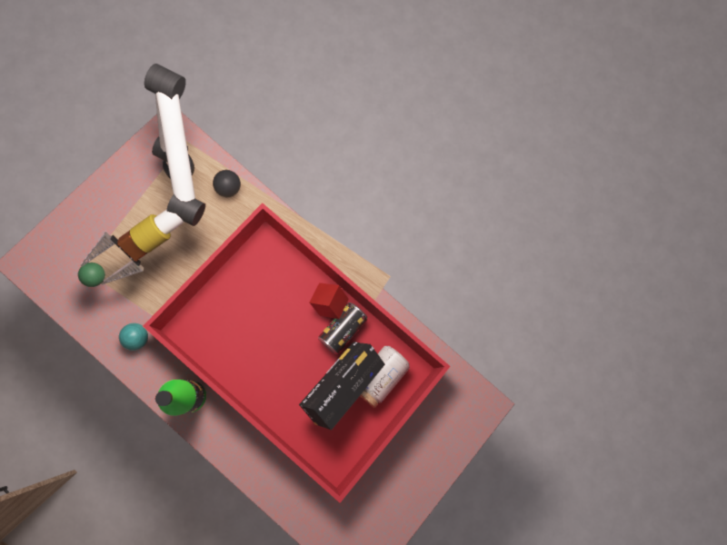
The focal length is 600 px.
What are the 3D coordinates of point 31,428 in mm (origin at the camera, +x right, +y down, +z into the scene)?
(-1125, 528, 2026)

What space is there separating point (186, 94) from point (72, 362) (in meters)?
1.078

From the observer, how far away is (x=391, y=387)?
145.1cm

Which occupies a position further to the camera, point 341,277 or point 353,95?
point 353,95

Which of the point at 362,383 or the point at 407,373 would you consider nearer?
the point at 362,383

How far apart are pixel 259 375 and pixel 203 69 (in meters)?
1.399

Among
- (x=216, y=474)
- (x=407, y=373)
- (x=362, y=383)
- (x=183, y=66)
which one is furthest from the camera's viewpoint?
(x=183, y=66)

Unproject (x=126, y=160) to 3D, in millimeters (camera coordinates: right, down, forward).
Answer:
(-617, -292, 1559)

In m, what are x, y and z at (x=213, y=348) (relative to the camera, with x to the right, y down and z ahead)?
(-0.374, 0.189, 1.488)

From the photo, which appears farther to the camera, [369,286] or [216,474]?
[216,474]

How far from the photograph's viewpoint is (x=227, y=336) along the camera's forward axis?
149.7cm

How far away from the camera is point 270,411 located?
1.473 meters

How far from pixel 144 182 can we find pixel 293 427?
73.8 cm

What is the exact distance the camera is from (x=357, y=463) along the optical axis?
1454mm

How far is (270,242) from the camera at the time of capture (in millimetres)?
1553

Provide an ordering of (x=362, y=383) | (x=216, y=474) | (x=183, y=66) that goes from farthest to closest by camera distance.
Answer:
(x=183, y=66), (x=216, y=474), (x=362, y=383)

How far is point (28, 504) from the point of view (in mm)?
1811

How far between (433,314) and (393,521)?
36.42 inches

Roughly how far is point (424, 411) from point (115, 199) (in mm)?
959

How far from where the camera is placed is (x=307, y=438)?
1470mm

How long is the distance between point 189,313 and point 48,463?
0.970 meters

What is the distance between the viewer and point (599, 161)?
2436 mm

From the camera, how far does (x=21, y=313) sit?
2.093m
